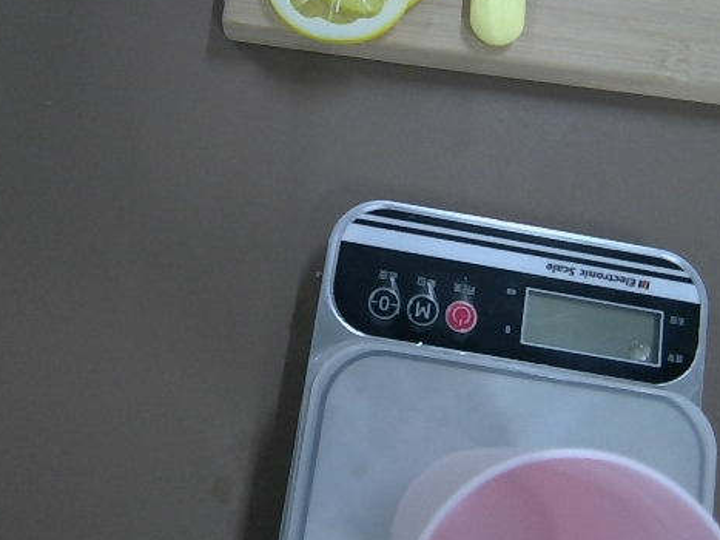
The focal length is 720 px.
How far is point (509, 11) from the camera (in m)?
0.28
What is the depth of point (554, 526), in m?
0.22
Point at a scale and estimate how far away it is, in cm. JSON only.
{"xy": [467, 332], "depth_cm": 26.3}
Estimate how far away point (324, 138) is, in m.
0.29
